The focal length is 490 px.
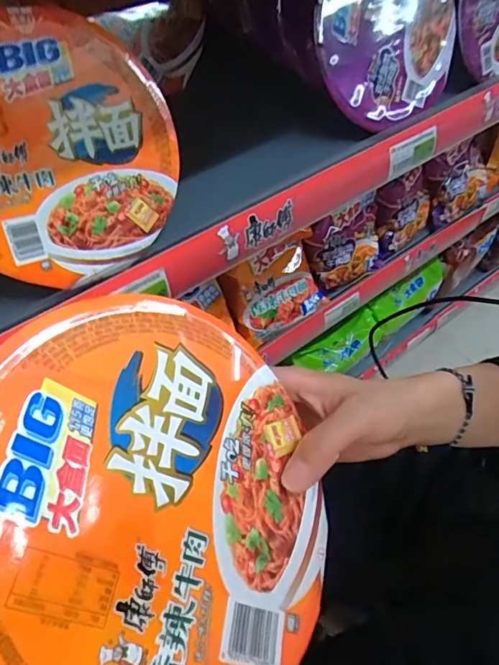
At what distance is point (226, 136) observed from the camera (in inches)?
23.85

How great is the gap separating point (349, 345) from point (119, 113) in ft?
2.09

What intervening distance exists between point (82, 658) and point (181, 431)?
9.2 centimetres

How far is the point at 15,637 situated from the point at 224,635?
0.284 feet

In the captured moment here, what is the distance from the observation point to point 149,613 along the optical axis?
19.1 centimetres

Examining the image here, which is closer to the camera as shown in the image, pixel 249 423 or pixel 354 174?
pixel 249 423

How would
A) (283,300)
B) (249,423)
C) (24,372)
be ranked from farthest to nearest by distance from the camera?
(283,300) > (249,423) > (24,372)

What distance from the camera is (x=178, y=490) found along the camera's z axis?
0.22 metres

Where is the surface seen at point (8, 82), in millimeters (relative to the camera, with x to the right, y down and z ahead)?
(-161, -167, 330)

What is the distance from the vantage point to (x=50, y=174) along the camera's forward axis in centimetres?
35.9

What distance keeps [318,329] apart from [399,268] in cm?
19.9

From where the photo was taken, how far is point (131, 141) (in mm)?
388

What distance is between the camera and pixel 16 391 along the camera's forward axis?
184 millimetres

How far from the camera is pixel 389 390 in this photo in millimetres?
301

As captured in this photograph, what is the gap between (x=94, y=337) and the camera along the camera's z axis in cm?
21.3

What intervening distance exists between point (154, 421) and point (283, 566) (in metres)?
0.10

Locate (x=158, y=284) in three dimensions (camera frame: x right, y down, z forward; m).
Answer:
(-0.080, -0.042, 0.433)

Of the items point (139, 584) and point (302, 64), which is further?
point (302, 64)

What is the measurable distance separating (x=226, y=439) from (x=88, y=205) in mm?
233

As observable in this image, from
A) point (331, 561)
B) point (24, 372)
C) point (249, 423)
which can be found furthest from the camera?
point (331, 561)

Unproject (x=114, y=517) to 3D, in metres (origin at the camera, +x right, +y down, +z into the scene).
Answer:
(-0.053, 0.073, 0.194)

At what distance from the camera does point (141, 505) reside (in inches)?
8.04

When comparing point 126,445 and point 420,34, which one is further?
point 420,34
